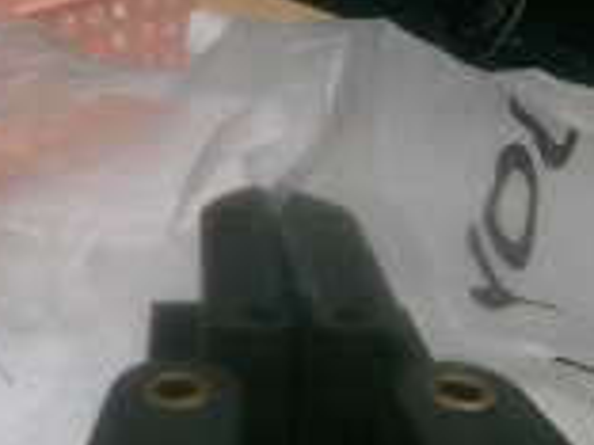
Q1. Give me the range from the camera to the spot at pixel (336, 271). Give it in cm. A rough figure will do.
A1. 9

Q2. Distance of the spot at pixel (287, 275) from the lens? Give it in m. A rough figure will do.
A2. 0.09

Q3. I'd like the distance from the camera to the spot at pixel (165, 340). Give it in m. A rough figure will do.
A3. 0.08

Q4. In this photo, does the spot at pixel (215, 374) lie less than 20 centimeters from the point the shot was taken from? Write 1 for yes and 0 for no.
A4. 1

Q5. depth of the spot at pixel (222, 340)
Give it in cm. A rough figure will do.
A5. 8

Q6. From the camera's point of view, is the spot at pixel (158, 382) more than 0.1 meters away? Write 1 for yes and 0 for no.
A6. 0

